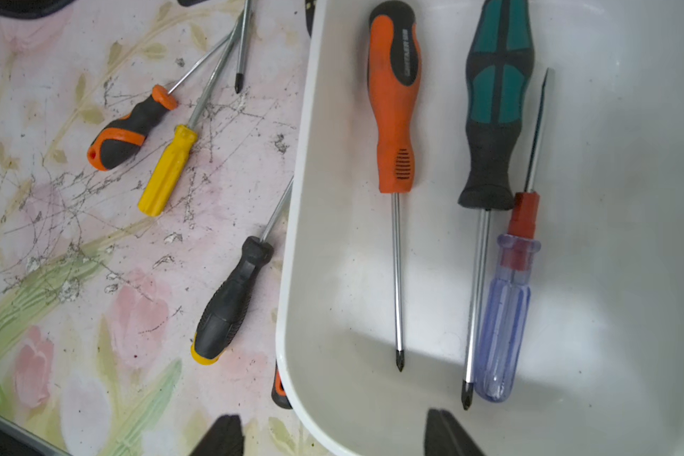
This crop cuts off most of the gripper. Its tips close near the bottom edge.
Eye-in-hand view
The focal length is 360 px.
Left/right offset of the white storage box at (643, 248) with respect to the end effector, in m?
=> right by 0.141 m
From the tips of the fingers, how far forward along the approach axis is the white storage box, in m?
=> 0.080 m
